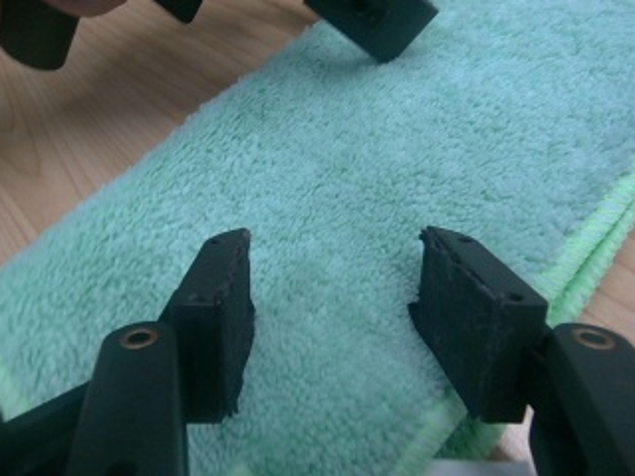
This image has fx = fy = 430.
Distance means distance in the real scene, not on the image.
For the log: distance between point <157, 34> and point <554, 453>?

~22.5 centimetres

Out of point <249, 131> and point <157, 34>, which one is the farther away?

point <157, 34>

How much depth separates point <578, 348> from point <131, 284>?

~4.1 centimetres

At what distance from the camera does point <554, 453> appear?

~6.3 centimetres

